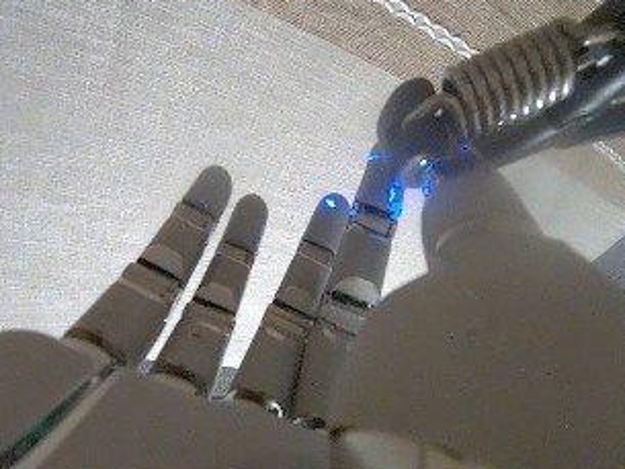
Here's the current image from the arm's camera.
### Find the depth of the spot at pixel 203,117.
0.460 m.

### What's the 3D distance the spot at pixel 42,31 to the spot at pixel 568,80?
0.398 m.

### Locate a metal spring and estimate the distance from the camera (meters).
525,70, 0.116 m

